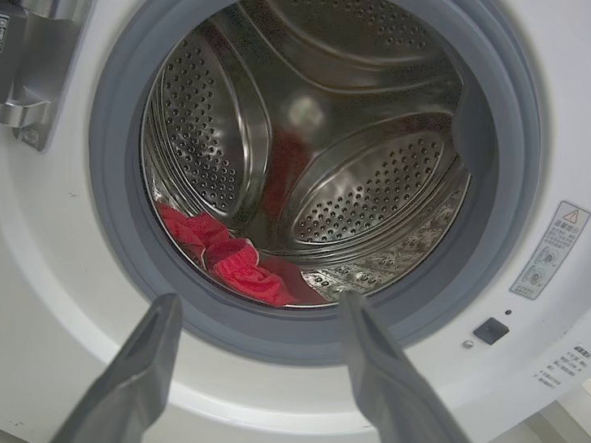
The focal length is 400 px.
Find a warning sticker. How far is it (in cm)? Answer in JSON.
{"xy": [571, 217], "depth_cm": 29.5}
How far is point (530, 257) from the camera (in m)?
0.317
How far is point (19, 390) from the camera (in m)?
0.446
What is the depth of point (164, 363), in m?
0.093
